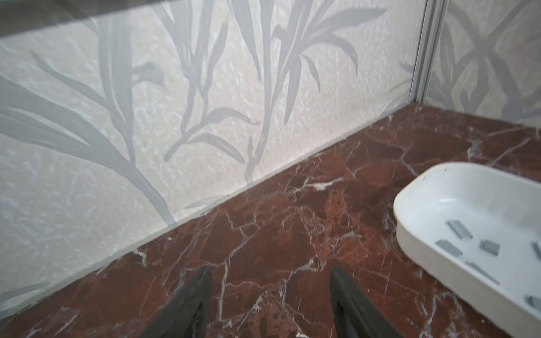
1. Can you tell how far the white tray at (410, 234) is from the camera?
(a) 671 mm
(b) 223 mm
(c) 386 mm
b
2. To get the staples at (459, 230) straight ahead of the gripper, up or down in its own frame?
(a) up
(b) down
b
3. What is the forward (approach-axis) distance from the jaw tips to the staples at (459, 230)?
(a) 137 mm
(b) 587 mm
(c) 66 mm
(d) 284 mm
a
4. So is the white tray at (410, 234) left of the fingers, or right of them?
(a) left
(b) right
b
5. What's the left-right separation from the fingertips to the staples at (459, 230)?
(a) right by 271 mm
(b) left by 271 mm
a
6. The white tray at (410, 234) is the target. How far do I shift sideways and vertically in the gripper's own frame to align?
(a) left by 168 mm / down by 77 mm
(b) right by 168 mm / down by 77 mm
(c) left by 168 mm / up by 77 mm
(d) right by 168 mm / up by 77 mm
b
